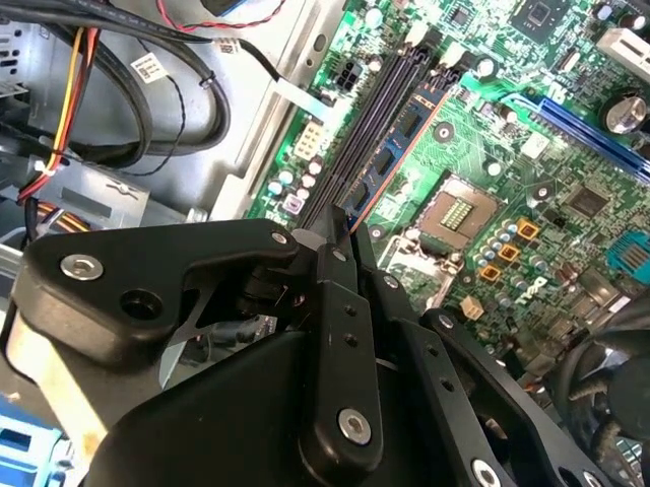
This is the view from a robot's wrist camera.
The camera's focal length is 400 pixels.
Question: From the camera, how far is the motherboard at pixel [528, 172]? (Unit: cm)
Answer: About 24.4 centimetres

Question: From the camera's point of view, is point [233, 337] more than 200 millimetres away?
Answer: Yes

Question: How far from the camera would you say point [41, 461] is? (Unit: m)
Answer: About 0.141 metres

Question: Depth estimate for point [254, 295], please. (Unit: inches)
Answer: About 4.2 inches

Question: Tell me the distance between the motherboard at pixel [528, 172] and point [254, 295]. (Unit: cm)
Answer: About 20.7 centimetres

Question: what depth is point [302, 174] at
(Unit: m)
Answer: About 0.240 metres

